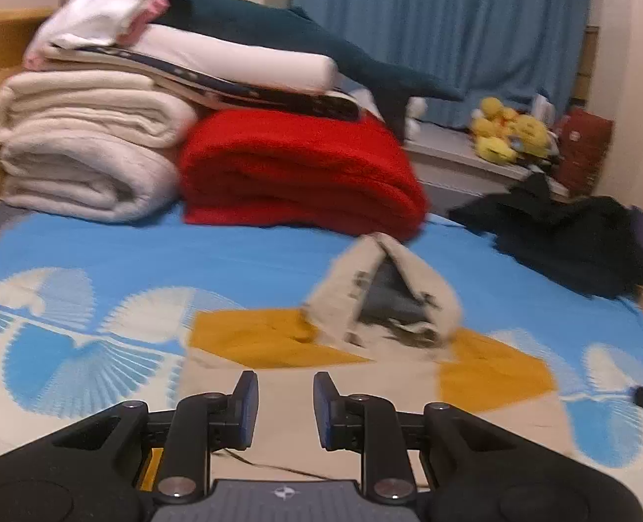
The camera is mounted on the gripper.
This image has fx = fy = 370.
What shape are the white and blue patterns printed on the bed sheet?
They are shaped like open fans or scallop shells.
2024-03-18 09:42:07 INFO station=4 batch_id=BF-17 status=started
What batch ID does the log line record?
The batch ID recorded is BF-17.
is the point at (250, 145) behind the point at (561, 216) depth-wise
Answer yes or no.
No.
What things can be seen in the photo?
Folded bedding, a hooded jacket, yellow plush toys, dark clothing, a curtain, a patterned bed sheet and gripper jaws
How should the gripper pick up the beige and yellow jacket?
Pinch a fold of fabric gently and lift slowly
Order the point at (372, 437) and the red blanket located at (298, 169) by distance to the camera: which is closest?
The point at (372, 437).
Taking depth into account, what's the distance between the point at (372, 437) and the red blanket located at (298, 169)? (in inches)
Around 28 inches.
How far does the camera sit from the point at (286, 62)? (in inches)
Around 29 inches.
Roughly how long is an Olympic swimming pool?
50 metres
